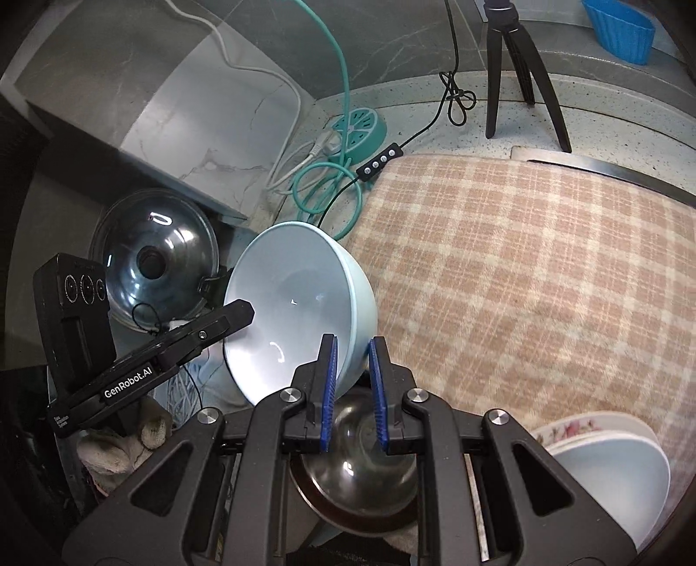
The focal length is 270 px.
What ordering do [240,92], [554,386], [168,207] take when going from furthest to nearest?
[168,207]
[240,92]
[554,386]

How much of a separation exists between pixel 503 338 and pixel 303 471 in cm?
20.3

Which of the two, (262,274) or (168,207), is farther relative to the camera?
(168,207)

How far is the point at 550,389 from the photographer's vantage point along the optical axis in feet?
0.50

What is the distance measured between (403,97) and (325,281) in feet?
1.27

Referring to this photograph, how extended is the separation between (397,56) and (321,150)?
0.20 metres

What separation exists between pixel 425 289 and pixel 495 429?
0.19 meters

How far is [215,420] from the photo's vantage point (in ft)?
0.21

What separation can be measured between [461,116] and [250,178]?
1.208 feet

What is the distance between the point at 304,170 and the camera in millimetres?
352

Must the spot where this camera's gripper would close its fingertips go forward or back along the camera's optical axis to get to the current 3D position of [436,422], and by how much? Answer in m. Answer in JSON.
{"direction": "back", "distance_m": 0.065}

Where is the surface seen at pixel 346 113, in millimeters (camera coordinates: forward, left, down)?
(339, 2, -236)

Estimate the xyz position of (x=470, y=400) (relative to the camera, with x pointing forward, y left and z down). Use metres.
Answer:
(0.189, -0.101, 0.103)

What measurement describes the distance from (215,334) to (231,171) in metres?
0.36

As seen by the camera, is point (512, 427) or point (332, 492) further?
point (332, 492)

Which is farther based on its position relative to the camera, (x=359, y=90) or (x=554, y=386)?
(x=359, y=90)

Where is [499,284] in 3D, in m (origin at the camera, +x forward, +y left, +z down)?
(0.205, -0.129, 0.007)

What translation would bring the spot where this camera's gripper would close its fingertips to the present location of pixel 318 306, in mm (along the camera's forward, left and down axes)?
(37, 20, -17)

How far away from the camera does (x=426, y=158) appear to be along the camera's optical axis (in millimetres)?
297

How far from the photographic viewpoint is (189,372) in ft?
1.54

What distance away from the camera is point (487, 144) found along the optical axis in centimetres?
28.2

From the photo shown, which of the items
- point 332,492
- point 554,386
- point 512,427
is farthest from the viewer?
point 332,492

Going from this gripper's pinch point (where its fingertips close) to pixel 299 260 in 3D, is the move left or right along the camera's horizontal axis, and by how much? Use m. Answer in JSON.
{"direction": "left", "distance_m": 0.032}

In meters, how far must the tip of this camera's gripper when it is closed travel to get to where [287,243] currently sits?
0.08

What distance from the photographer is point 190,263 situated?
0.50 metres

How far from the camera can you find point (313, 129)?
0.49m

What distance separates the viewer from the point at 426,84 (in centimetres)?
32.5
